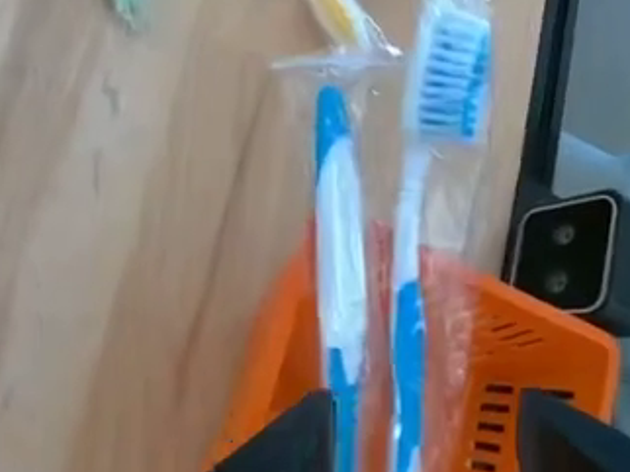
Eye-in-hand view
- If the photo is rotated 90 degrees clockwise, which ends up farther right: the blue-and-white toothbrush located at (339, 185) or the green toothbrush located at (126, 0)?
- the green toothbrush
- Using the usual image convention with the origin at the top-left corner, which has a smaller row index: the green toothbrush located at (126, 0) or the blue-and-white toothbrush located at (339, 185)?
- the green toothbrush
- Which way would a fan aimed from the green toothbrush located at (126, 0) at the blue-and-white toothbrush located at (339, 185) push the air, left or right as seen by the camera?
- right
